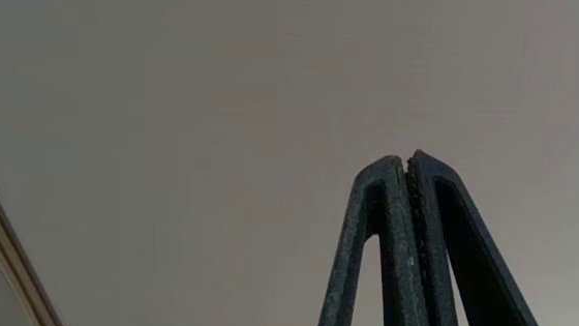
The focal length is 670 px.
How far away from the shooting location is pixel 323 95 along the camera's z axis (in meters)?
0.612

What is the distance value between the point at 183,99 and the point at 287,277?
24.7 cm

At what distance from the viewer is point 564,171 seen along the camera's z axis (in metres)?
0.613

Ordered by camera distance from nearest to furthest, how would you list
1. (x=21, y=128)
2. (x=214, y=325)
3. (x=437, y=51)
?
(x=437, y=51) < (x=21, y=128) < (x=214, y=325)

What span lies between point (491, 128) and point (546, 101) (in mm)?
54

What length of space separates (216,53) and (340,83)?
4.41 inches

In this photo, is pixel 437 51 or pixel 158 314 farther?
pixel 158 314

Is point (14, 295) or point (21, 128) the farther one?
point (14, 295)

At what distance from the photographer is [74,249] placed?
797 mm

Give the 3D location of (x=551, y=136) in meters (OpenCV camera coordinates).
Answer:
(0.239, -0.024, 0.594)

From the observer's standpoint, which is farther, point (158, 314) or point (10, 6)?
point (158, 314)

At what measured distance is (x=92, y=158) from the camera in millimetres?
706

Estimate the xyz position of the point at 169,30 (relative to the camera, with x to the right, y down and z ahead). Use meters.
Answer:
(-0.102, -0.113, 0.600)

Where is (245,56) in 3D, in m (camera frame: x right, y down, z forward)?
(-0.037, -0.092, 0.601)

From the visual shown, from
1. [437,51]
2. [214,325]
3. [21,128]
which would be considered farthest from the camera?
[214,325]

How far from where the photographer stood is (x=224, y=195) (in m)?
0.704

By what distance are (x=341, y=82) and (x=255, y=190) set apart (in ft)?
0.525

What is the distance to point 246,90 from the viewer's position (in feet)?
2.040

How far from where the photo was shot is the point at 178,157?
0.686 m

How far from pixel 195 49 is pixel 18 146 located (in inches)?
9.40

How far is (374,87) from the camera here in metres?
0.596

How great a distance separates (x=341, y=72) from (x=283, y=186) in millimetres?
147

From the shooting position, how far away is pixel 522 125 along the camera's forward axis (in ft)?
1.944
